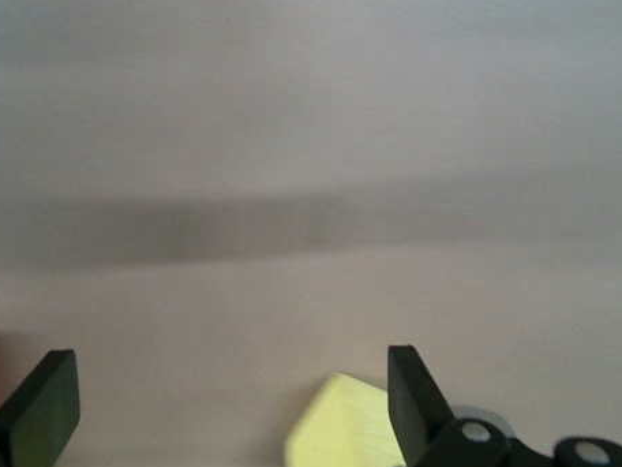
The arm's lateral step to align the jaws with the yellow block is 2 inches to the right.
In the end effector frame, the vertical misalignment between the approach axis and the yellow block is 3 inches down.
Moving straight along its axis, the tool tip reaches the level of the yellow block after 3 inches.
